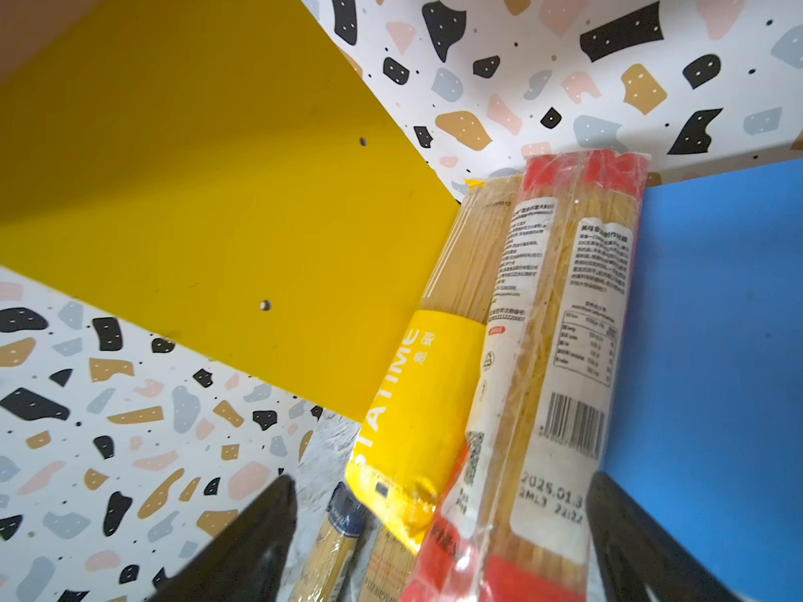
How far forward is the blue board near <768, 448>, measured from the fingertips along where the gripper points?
~3.3 centimetres.
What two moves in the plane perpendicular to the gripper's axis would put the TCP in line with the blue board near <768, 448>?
Right by 13.3 centimetres; down by 2.4 centimetres.
